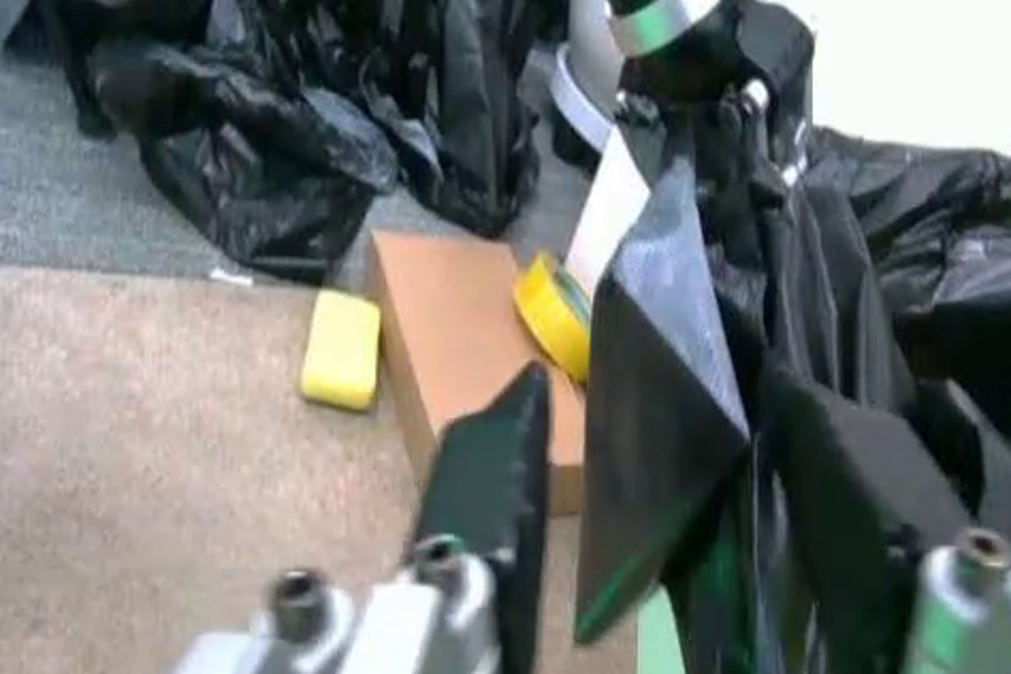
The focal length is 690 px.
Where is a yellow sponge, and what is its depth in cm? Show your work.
Location: (346, 325)
Edges: (333, 403), (355, 297)
Size in the image = sqrt((355 - 333)**2 + (403 - 297)**2) = 108 px
Real size ~ 10.6 cm
Distance from the camera = focal length * real size / size in the image = 690 * 10.6 / 108 = 67.7 cm
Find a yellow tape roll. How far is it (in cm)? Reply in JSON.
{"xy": [551, 303], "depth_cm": 76.0}
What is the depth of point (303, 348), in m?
0.695
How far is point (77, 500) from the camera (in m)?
0.511
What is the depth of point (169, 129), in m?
0.762
